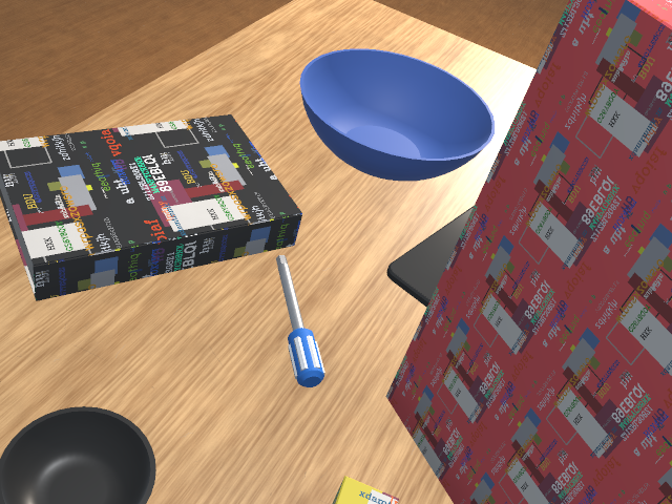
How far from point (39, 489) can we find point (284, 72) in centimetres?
52.4

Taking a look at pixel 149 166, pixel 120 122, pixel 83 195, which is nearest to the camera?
pixel 83 195

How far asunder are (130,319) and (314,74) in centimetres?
32.3

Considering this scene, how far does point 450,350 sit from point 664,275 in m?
0.152

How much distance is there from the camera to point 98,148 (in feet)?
1.866

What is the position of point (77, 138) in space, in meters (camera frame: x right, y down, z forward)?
(-0.207, -0.091, 0.572)

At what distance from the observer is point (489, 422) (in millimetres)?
407

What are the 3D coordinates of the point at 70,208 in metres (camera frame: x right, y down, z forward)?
(-0.190, -0.031, 0.513)

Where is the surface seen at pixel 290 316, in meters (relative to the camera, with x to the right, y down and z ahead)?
(-0.033, 0.046, 0.519)

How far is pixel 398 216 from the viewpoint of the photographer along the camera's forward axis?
0.649 metres

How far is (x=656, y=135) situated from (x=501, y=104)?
57.4 centimetres

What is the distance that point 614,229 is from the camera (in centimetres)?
31.3

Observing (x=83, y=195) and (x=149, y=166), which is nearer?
(x=83, y=195)

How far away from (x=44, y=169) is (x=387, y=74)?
0.367 metres

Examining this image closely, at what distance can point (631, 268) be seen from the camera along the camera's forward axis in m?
0.309

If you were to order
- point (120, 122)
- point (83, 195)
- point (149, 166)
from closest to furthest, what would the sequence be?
point (83, 195) → point (149, 166) → point (120, 122)

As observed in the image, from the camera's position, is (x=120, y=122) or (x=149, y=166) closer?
(x=149, y=166)

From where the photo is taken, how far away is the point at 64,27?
2.306 m

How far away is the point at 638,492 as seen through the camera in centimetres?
32.6

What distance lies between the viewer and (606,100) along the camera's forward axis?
1.002 feet

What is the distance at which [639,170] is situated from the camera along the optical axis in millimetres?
298

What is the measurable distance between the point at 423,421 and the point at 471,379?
65 millimetres
